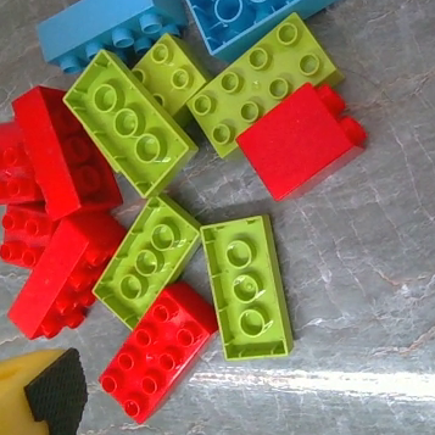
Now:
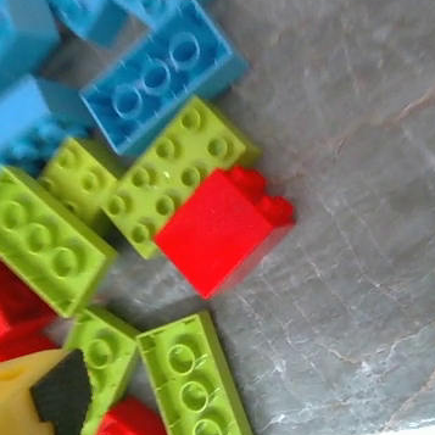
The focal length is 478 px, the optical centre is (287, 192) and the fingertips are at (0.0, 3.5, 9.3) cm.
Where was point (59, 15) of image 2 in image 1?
out of view
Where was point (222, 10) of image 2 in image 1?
out of view
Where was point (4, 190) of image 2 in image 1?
[102, 73]
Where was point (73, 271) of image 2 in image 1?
[156, 157]
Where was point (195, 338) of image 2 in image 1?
[255, 237]
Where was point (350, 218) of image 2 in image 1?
[417, 153]
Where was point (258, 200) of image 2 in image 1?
[340, 120]
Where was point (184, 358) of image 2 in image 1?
[241, 254]
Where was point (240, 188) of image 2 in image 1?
[326, 105]
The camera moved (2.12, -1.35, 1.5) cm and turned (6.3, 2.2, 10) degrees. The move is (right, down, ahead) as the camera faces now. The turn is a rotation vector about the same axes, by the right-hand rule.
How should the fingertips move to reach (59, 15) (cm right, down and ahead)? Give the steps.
In image 1: out of view, so can't triangulate
Estimated depth ≈ 21.2 cm
Right of the camera ≈ -10.3 cm
Down from the camera ≈ -7.9 cm
Offset = (right, down, depth) − fingertips = (-10.3, -7.9, 21.2) − (0.0, 3.5, 9.3) = (-10.3, -11.4, 11.9) cm
Between the fingers? no
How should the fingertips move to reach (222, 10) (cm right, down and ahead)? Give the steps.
In image 1: out of view, so can't triangulate
Estimated depth ≈ 21.0 cm
Right of the camera = (x − centre x) × depth / focal length = (222 − 287) × 21.0 / 478 = -2.9 cm
Down from the camera = (y − centre y) × depth / focal length = (10 − 192) × 21.0 / 478 = -8.0 cm
Offset = (right, down, depth) − fingertips = (-2.9, -8.0, 21.0) − (0.0, 3.5, 9.3) = (-2.9, -11.5, 11.7) cm
Between the fingers? no
